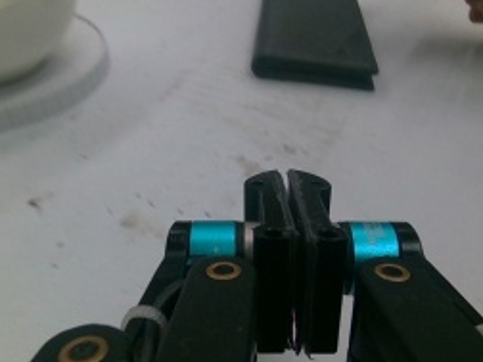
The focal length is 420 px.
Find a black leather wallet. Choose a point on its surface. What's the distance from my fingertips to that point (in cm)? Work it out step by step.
Where the fingertips would meet: pixel (282, 230), depth ≈ 11.4 cm
Black leather wallet: pixel (313, 45), depth ≈ 32.0 cm
Forward = object depth - fingertip depth = 32.0 - 11.4 = 20.6 cm
Right of the fingertips ≈ 4.1 cm
Down from the fingertips ≈ -12.9 cm
Distance = √(forward² + right² + down²) = √(20.6² + 4.1² + (-12.9)²) = 24.6 cm
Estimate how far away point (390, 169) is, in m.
0.251
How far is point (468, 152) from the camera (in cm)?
27.0
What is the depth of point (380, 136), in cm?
27.4
